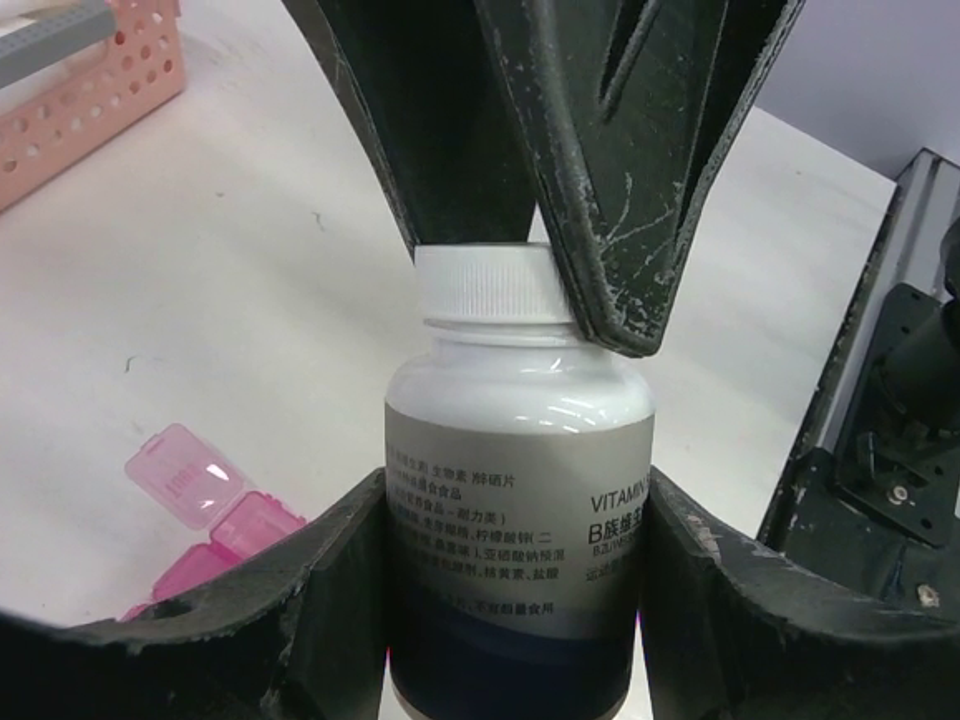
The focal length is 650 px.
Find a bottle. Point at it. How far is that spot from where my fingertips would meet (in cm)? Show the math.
Where the fingertips would meet: at (515, 481), depth ≈ 14.9 cm
Bottle: at (521, 423), depth ≈ 10.0 cm
Forward = object depth - fingertip depth = 10.0 - 14.9 = -4.9 cm
Right of the fingertips ≈ 0.2 cm
Down from the fingertips ≈ -1.5 cm
Distance = √(forward² + right² + down²) = √((-4.9)² + 0.2² + (-1.5)²) = 5.1 cm
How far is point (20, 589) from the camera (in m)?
0.251
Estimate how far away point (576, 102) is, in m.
0.088
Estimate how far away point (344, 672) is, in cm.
9.6
